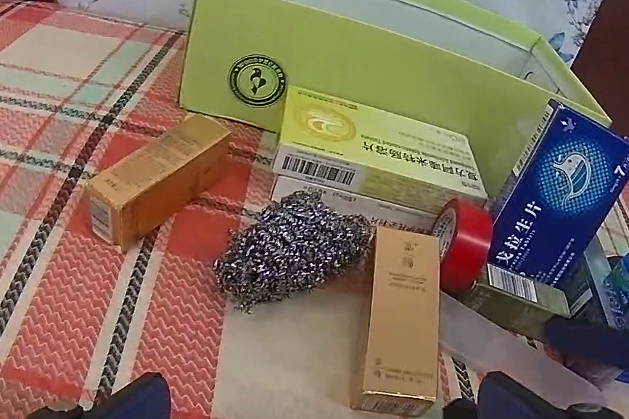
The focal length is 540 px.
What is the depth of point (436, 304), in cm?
22.6
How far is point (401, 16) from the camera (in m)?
0.429
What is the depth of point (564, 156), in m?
0.251
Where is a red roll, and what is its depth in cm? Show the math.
Pixel: (461, 229)
Edges: (447, 290), (470, 203)
Size in the image = sqrt((470 - 447)^2 + (290 - 203)^2) = 90 px
Physical size: about 4.6 cm
Depth = focal length * physical size / size in the image = 540 * 4.6 / 90 = 27.6 cm
